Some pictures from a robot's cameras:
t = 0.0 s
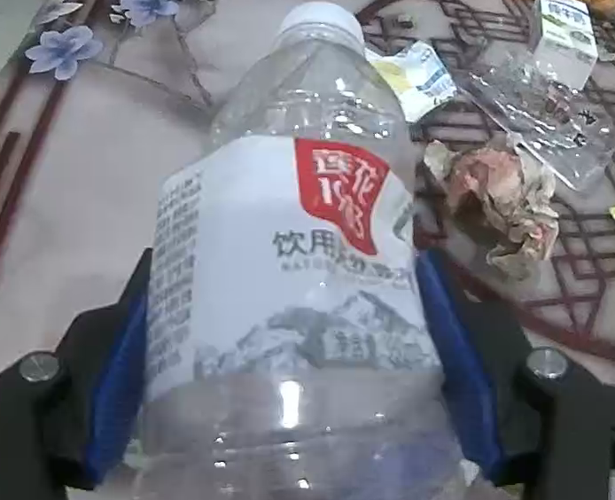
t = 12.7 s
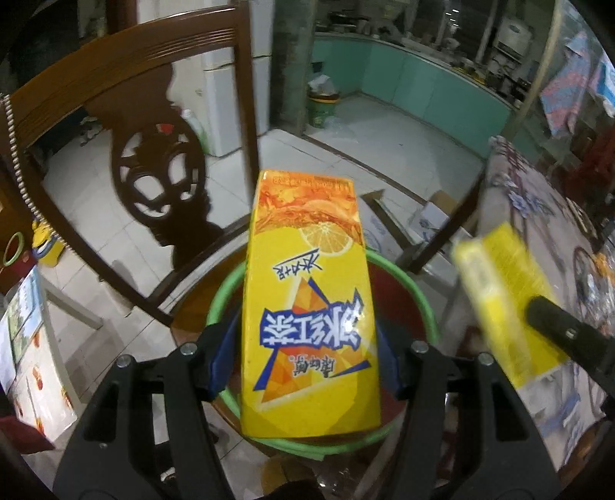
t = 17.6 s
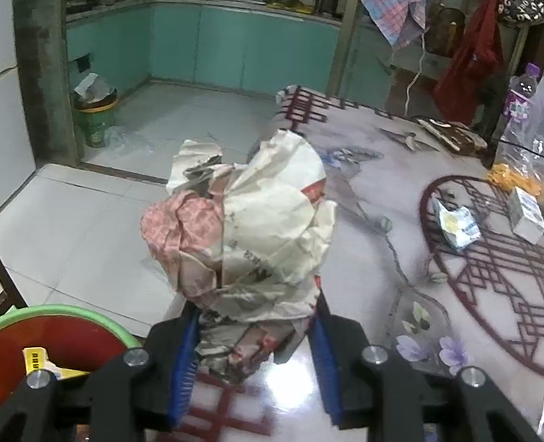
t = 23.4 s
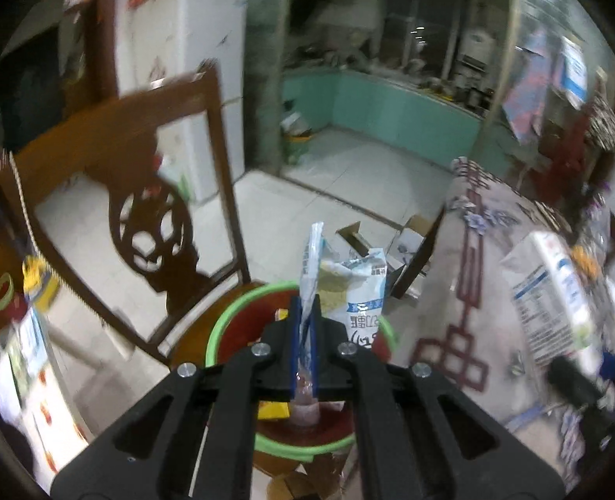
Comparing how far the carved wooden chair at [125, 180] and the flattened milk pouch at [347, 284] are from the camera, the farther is the carved wooden chair.
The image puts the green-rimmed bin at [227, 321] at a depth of 11.6 inches.
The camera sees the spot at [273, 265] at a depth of 47.6 inches.
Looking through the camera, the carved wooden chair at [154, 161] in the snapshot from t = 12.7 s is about 11.3 inches away.
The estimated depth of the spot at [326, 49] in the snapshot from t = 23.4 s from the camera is 78.6 inches.
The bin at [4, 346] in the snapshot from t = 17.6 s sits 10.9 inches from the camera.
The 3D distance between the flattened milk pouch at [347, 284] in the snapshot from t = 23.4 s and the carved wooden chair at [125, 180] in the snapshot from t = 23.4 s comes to 14.4 inches.
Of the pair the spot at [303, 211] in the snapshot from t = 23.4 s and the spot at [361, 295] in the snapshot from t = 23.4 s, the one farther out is the spot at [303, 211] in the snapshot from t = 23.4 s.
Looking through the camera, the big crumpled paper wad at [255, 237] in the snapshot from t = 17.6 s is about 3.6 inches away.
